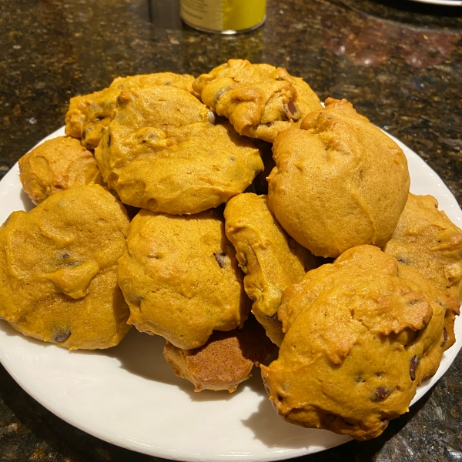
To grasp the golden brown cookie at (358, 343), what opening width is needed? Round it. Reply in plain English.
Probably around 7 centimetres.
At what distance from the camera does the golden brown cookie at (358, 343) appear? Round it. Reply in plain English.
25 centimetres or so.
